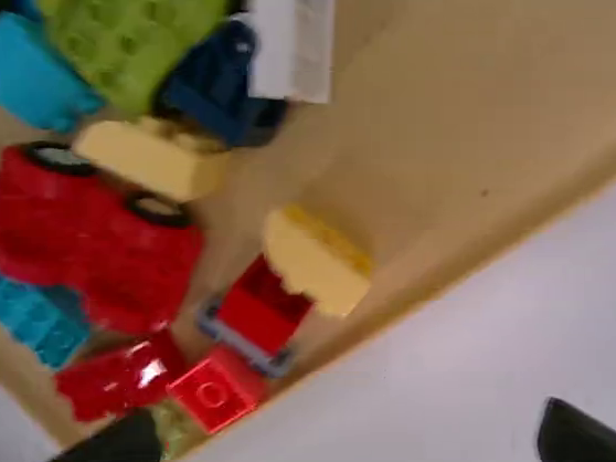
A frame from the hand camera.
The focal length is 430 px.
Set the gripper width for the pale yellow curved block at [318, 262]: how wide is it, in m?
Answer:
About 0.032 metres
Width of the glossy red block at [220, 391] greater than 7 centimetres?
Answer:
No
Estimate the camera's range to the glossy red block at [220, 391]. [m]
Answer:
About 0.206 metres
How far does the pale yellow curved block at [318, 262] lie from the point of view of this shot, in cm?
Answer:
About 16.6 centimetres
